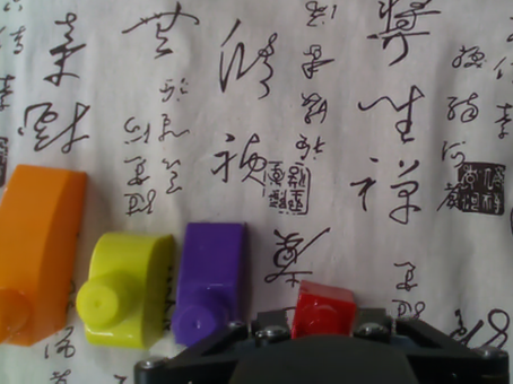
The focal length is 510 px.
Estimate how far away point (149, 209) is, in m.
0.307
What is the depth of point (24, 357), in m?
0.301
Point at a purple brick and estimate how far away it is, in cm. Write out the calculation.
Pixel: (210, 267)
Edges: (178, 283), (240, 285)
Size in pixels = sqrt((240 - 178)**2 + (285 - 283)**2) = 62 px
Physical size ~ 3.3 cm
Distance from the camera = focal length * physical size / size in pixels = 510 * 3.3 / 62 = 27.1 cm
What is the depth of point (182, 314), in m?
0.253
